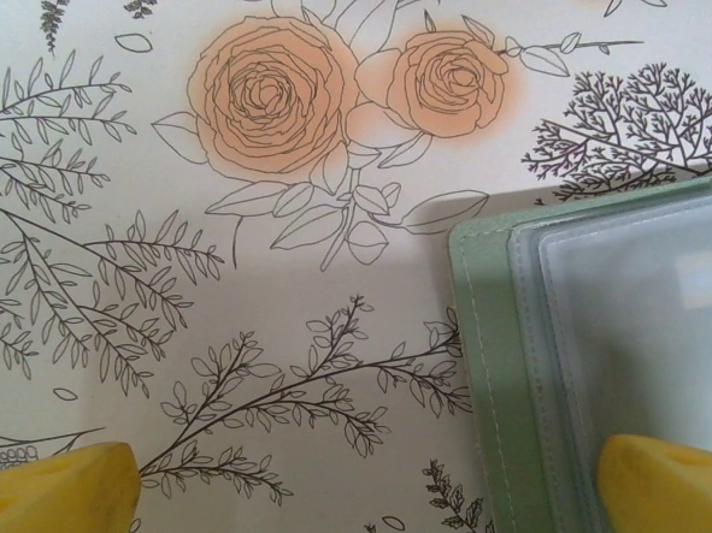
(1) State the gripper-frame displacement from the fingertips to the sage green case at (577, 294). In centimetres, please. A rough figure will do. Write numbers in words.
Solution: Right by four centimetres, up by three centimetres and forward by two centimetres
